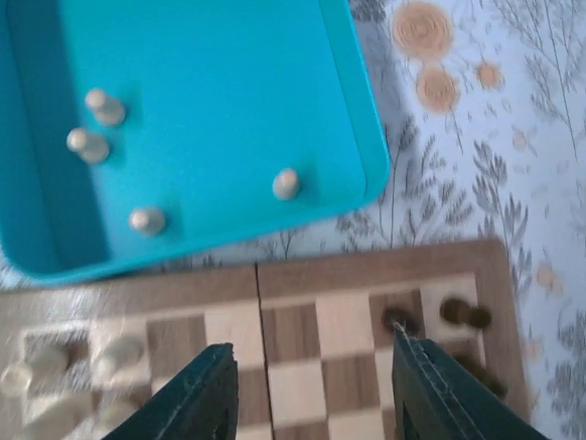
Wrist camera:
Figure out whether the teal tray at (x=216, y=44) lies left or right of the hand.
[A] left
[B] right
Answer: [A] left
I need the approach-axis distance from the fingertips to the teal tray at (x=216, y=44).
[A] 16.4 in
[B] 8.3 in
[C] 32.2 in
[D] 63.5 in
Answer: [B] 8.3 in
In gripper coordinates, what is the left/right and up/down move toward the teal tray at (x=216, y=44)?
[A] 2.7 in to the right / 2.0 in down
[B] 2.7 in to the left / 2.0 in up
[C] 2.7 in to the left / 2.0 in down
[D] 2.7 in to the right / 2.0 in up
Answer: [B] 2.7 in to the left / 2.0 in up
